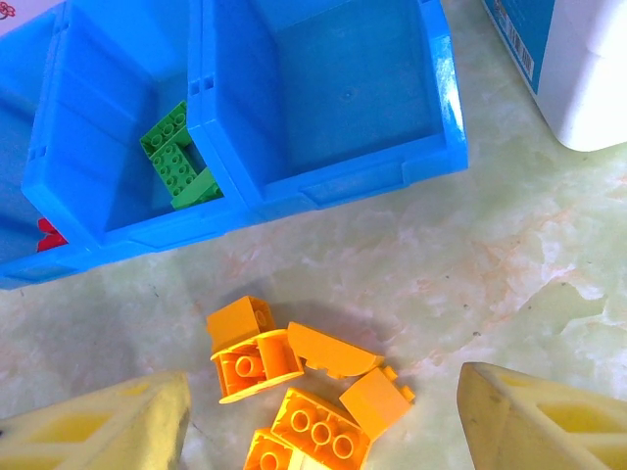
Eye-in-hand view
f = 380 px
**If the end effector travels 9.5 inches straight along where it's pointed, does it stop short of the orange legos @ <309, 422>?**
No

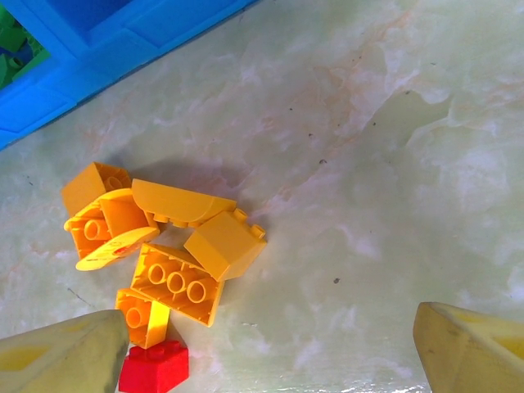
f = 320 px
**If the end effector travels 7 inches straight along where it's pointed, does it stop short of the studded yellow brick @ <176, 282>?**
No

